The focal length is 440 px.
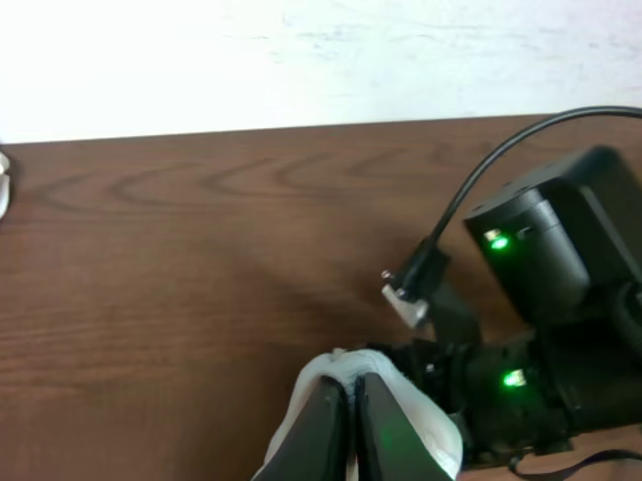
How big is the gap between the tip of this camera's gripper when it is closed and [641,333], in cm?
12.7

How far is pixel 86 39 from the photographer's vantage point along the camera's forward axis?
506mm

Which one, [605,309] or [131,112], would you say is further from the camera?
[131,112]

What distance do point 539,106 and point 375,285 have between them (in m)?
0.49

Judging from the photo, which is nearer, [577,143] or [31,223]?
[31,223]

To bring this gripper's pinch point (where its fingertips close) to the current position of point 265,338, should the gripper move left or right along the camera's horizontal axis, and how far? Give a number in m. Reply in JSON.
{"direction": "left", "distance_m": 0.062}

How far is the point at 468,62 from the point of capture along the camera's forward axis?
637 millimetres

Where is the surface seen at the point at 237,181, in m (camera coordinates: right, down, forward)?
(-0.109, -0.078, 0.582)

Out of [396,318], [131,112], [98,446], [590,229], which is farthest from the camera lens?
[131,112]

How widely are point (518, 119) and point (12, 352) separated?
77.4 cm

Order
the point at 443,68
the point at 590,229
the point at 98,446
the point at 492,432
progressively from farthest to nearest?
1. the point at 443,68
2. the point at 98,446
3. the point at 492,432
4. the point at 590,229

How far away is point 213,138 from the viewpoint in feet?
2.07

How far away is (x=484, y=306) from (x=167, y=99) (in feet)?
1.58

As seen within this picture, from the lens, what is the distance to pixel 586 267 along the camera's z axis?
0.16m

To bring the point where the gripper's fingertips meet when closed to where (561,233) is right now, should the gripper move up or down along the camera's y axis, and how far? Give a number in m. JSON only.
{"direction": "up", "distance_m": 0.037}

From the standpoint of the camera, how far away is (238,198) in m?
0.56

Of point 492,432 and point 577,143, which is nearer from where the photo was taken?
point 492,432

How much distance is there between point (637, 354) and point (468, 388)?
84mm

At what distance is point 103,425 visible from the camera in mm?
388

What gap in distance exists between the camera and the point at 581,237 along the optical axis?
0.513 ft

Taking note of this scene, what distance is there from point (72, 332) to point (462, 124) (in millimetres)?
618

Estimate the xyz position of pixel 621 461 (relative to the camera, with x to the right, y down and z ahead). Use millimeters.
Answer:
(295, 218, 402)

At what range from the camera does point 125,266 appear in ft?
1.60

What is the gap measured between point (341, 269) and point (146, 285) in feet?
0.70

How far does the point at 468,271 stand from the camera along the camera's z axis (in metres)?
0.53

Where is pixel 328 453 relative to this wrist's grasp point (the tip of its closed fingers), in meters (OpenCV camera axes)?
(-0.005, -0.002, -0.031)

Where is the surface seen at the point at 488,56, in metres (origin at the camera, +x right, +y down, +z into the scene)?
(0.254, -0.278, 0.636)
